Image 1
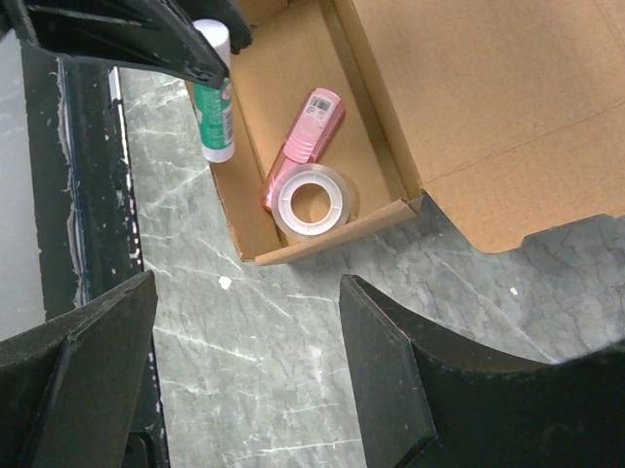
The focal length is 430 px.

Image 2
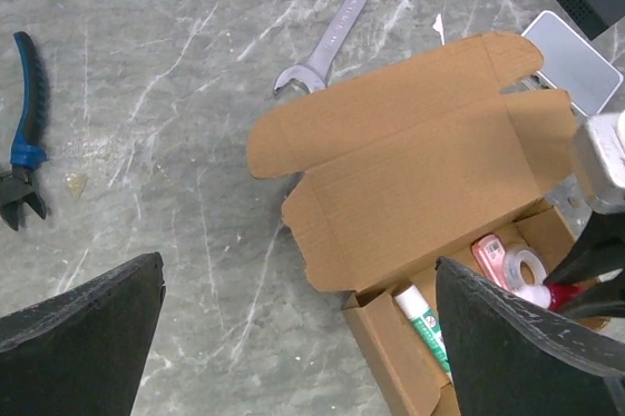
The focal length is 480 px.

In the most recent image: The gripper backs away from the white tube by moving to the left.
